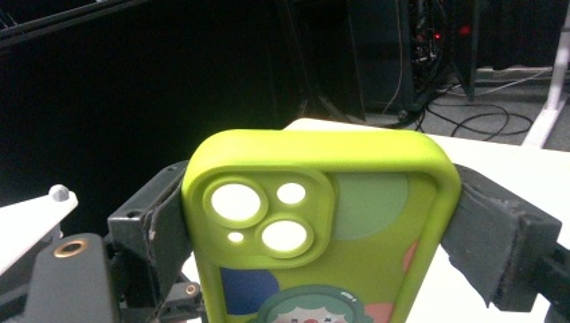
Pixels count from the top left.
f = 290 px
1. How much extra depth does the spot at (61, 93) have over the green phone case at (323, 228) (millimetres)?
774 mm.
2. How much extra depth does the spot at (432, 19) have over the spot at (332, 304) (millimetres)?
1638 mm.
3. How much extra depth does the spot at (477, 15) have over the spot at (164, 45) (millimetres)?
196 mm.
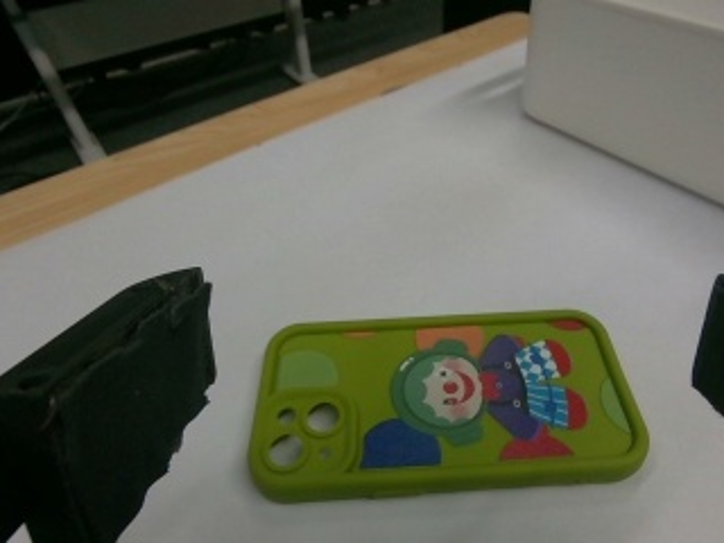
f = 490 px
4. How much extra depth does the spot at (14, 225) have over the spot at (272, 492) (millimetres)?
160 mm.
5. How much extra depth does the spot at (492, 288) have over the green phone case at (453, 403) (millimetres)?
55 mm.
